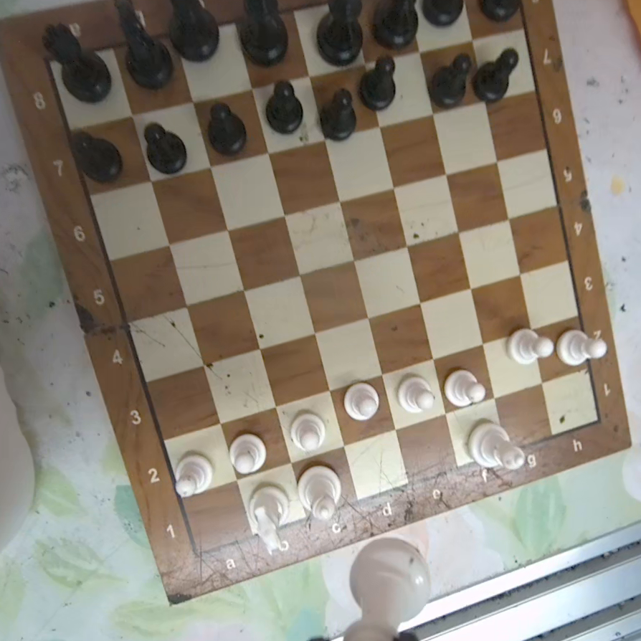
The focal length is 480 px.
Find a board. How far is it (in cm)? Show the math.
Pixel: (282, 274)
Edge pixels: (78, 314), (580, 160)
Apparent size = sqrt((580 - 78)**2 + (314 - 160)**2) = 525 px
True size ~ 23.8 cm
Distance = focal length * true size / apparent size = 480 * 23.8 / 525 = 21.8 cm
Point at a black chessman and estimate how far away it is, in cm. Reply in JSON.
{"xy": [86, 77], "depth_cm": 19.3}
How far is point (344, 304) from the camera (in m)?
0.222
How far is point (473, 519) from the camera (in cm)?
25.8
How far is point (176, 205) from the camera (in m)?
0.208
